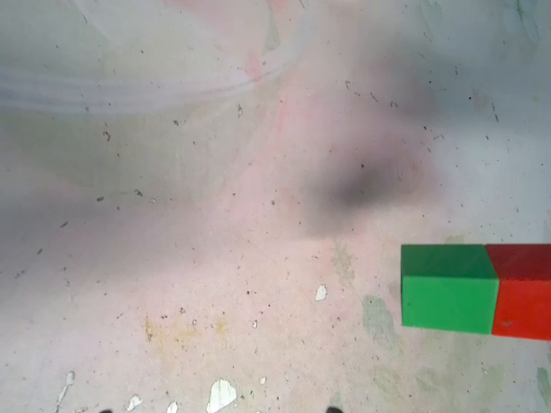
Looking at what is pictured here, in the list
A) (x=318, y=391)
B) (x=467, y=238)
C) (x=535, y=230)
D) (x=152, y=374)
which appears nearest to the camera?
(x=152, y=374)

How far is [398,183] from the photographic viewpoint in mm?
303

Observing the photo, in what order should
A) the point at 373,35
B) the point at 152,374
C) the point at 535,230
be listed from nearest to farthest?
1. the point at 152,374
2. the point at 373,35
3. the point at 535,230

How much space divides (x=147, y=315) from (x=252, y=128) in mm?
132

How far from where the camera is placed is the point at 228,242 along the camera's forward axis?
0.201 meters

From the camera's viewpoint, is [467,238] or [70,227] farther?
[467,238]

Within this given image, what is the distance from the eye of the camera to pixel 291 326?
0.221 m

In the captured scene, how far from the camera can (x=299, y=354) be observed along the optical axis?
0.222 metres

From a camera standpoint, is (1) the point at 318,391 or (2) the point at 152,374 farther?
(1) the point at 318,391

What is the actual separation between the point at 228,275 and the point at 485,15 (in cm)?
41.6

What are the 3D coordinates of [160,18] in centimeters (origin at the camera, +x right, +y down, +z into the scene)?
(-7.1, -10.7, 19.3)

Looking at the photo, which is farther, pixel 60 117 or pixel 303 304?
pixel 303 304

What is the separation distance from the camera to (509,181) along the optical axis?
417 millimetres

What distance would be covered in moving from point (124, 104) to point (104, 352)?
0.424ft

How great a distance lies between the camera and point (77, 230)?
0.151m

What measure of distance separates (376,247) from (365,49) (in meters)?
0.157

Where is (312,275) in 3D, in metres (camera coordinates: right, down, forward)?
(0.025, 0.049, 0.237)

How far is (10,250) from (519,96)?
0.537 meters

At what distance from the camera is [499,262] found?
167mm

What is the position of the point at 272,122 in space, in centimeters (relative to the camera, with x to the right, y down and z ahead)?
(-0.5, -5.4, 23.2)

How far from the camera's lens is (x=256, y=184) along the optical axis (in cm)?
21.9

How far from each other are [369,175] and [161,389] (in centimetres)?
21.8

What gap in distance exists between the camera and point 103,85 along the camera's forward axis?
0.168 meters
